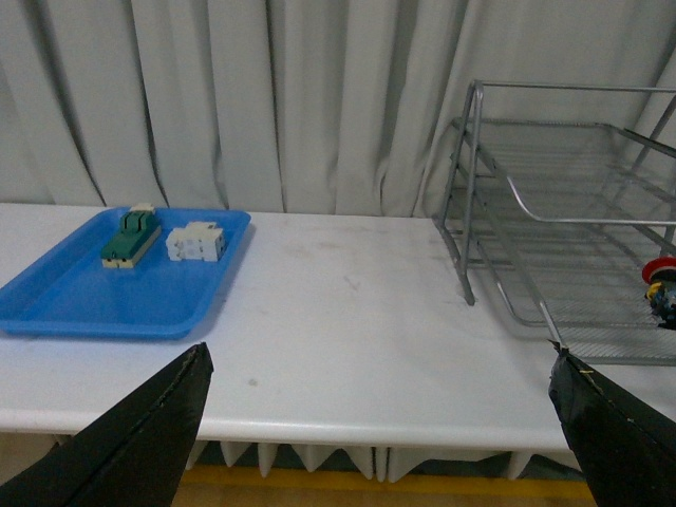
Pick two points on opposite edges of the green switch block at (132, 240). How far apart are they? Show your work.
Physical size ≈ 5.4 cm
Opposite edges: (119, 230), (146, 250)
Size in the image = √((146 − 119)² + (250 − 230)²) = 34 px
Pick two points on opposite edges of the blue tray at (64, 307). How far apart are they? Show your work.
Physical size ≈ 26.5 cm
Opposite edges: (24, 270), (224, 275)
Size in the image = √((224 − 24)² + (275 − 270)²) = 200 px
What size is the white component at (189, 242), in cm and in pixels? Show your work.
Physical size ≈ 8.6 cm
Opposite edges: (166, 242), (225, 242)
Size in the image = 225 − 166 = 59 px
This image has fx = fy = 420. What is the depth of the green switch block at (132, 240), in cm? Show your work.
Distance = focal length × physical size / size in the image = 420 × 5.4 / 34 = 66.7 cm
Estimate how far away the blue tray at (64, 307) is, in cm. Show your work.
Distance = focal length × physical size / size in the image = 420 × 26.5 / 200 = 55.6 cm
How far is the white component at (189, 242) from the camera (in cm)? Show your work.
Distance = focal length × physical size / size in the image = 420 × 8.6 / 59 = 61.2 cm
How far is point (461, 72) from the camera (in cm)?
63.3
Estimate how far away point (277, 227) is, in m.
0.756
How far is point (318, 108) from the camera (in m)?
0.686
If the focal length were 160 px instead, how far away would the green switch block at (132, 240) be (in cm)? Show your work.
Distance = focal length × physical size / size in the image = 160 × 5.4 / 34 = 25.4 cm
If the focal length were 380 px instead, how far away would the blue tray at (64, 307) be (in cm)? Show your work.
Distance = focal length × physical size / size in the image = 380 × 26.5 / 200 = 50.4 cm
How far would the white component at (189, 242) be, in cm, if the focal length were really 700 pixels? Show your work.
Distance = focal length × physical size / size in the image = 700 × 8.6 / 59 = 102.0 cm
